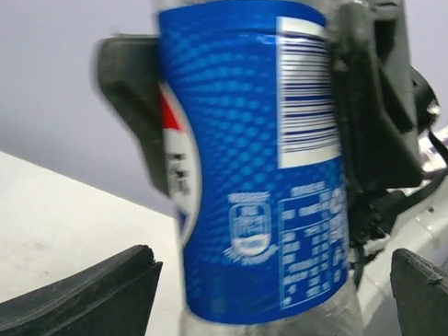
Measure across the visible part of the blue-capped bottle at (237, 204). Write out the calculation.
True size: about 4.6 cm
Endpoints: (177, 207), (345, 200)
Size in pixels = sqrt((345 - 177)^2 + (207 - 200)^2) = 168 px
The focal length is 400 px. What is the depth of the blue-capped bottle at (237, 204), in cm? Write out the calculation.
Depth = focal length * true size / size in pixels = 400 * 4.6 / 168 = 11.0 cm
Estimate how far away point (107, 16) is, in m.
0.63
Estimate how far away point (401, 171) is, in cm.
13.3
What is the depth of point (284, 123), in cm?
9.4
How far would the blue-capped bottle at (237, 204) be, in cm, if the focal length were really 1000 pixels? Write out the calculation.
Depth = focal length * true size / size in pixels = 1000 * 4.6 / 168 = 27.4 cm
